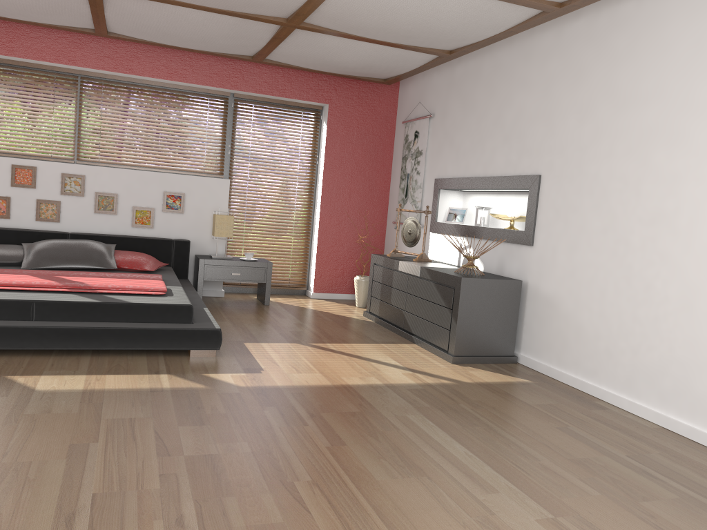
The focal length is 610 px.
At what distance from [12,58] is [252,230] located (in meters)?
2.71

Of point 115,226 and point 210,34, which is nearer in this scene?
point 210,34

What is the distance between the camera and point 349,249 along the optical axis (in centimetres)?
681

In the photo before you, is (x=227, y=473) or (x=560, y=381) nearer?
(x=227, y=473)

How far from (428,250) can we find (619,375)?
262 cm

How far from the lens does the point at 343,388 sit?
11.3 ft

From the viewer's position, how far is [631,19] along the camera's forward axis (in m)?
3.65

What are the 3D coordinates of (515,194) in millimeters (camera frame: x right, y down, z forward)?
(1342, -586, 5074)

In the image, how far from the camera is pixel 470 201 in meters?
5.74

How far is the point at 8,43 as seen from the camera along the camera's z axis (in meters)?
5.48

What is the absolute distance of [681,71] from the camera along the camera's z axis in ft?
10.8

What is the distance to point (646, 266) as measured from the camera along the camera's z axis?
3.45 meters

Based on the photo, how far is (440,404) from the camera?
10.9 ft

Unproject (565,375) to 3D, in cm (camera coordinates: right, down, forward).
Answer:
(138, 72, 400)

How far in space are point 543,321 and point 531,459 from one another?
5.79ft

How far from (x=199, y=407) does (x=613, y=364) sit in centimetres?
239

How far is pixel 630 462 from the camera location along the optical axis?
8.92ft

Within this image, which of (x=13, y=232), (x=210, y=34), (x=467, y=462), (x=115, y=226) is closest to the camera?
(x=467, y=462)

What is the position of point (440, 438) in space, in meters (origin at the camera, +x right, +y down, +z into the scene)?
(0.40, 0.80, 2.81)

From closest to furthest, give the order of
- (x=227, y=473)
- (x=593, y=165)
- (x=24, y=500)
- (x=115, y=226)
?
(x=24, y=500) → (x=227, y=473) → (x=593, y=165) → (x=115, y=226)

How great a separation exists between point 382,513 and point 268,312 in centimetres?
367

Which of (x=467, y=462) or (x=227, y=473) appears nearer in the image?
(x=227, y=473)

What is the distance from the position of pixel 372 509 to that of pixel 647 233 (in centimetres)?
233
